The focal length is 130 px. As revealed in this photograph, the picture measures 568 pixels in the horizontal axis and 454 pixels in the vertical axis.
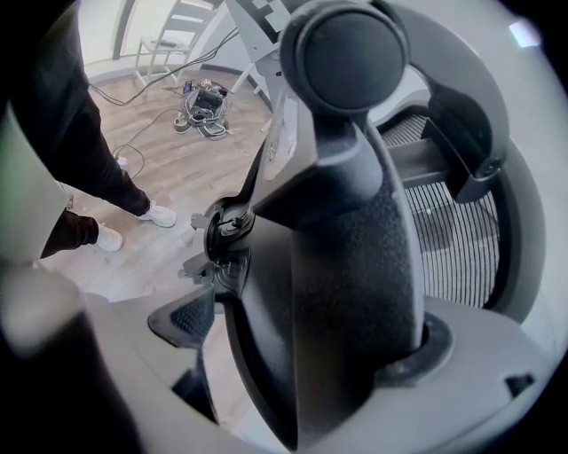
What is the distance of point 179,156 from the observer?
2.576 feet

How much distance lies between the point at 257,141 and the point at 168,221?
1231 millimetres

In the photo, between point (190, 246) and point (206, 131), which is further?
point (206, 131)

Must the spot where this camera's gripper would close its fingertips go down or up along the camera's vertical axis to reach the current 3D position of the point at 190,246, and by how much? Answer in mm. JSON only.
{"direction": "down", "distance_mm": 82}

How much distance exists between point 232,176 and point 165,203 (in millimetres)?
571

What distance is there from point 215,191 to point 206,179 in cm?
12.0

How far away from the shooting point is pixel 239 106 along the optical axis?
4.231 ft

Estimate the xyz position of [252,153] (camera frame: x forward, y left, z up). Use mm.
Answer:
(1272, 328, 740)

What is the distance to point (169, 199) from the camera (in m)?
0.71

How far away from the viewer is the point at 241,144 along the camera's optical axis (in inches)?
47.53

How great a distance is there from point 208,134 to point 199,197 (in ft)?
2.06

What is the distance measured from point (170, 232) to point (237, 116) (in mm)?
1424

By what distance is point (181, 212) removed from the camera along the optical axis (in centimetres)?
74.9

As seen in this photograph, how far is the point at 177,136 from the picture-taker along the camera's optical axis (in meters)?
0.78

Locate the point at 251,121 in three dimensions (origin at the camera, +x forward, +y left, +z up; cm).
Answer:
(137.5, 39.9, 128.0)

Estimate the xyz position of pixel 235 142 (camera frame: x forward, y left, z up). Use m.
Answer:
(1.159, 0.480, 0.821)

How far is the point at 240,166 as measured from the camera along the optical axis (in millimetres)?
1147

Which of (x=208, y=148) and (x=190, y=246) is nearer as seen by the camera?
(x=190, y=246)

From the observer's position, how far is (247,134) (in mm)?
1283

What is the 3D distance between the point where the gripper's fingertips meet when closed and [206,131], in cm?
139.4

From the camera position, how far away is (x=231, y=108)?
120.0cm

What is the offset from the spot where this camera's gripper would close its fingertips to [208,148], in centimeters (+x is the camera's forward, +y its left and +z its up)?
(84.9, 63.9, 70.5)

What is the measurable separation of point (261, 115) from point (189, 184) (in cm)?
145.9
